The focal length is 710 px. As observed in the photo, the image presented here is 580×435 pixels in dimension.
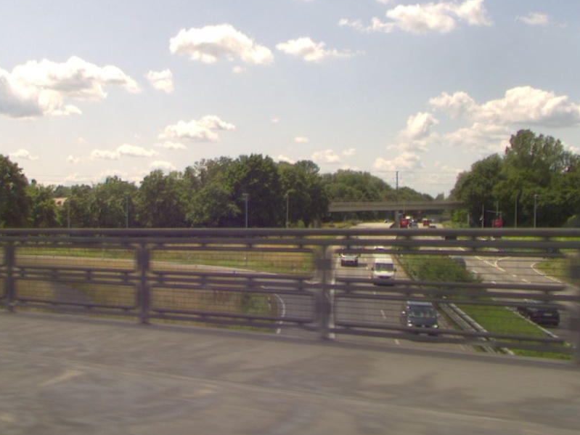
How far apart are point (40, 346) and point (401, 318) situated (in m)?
3.40

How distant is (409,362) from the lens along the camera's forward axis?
37466mm

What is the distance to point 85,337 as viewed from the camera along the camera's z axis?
23.3ft

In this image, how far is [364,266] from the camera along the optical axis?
6.79 metres

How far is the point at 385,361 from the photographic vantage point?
1475 inches

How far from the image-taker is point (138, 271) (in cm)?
788

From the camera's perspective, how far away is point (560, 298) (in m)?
6.10

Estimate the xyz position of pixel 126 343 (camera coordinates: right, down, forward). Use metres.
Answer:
(-1.58, 1.17, 6.71)

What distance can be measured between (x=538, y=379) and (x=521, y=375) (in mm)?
1243

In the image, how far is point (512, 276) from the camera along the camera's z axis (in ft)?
20.5

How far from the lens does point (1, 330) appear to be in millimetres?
7529

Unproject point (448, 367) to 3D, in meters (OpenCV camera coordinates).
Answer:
(7.65, 7.17, 36.86)

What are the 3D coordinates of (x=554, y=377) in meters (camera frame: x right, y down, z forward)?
(9.45, 5.62, 27.74)

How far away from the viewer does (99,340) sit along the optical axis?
22.8ft
